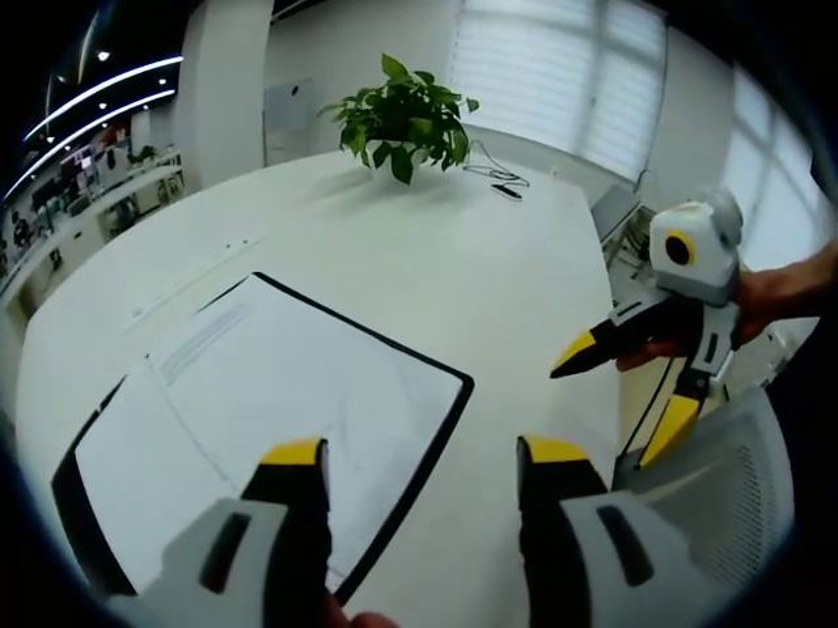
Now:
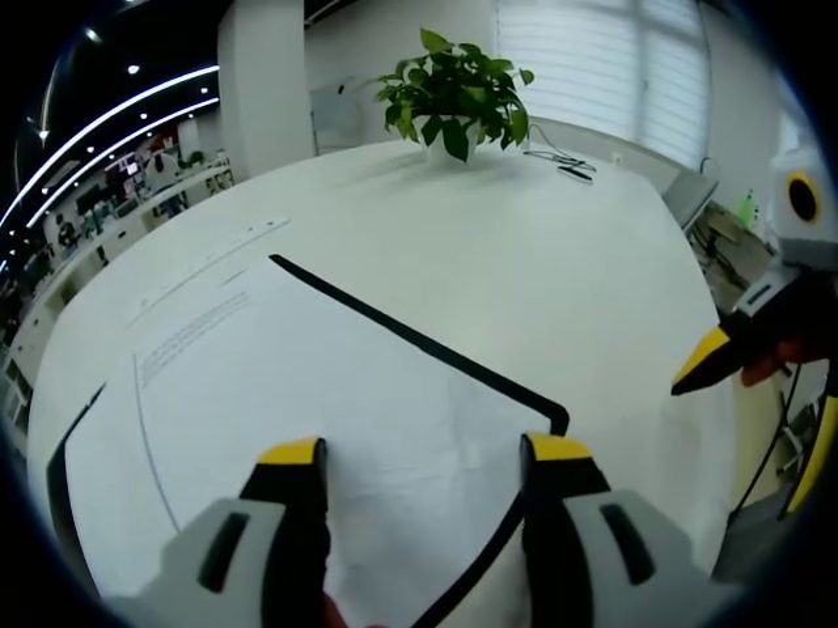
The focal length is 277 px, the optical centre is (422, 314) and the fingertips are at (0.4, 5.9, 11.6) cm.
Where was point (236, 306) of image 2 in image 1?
[237, 318]
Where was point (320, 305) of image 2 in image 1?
[309, 315]
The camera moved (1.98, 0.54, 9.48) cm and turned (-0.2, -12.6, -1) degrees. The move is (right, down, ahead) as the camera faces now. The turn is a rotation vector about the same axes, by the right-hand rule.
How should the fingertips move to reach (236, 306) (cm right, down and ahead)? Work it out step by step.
In image 1: (237, 318)
Lens distortion: significant, but it mostly cancels in the depth
With the camera's turn undone = (237, 318) rotated by (0.2, 12.6, 1) degrees = (315, 314)
Shift in x = 315 - 236 = 79 px
Pixels from centre = 315 - 422 = -107 px
Depth = (focal length * move right - pixels from centre * move ahead) / shift = (277 * 1.98 - (-107) * 9.48) / 79 = (548.46 - (-1014.36)) / 79 = 1562.82 / 79 = 19.8 cm
Right of the camera: about -16.0 cm
Down from the camera: about -0.6 cm
Offset = (right, down, depth) - fingertips = (-16.0, -0.6, 19.8) - (0.4, 5.9, 11.6) = (-16.4, -6.5, 8.2) cm
Between the fingers? no
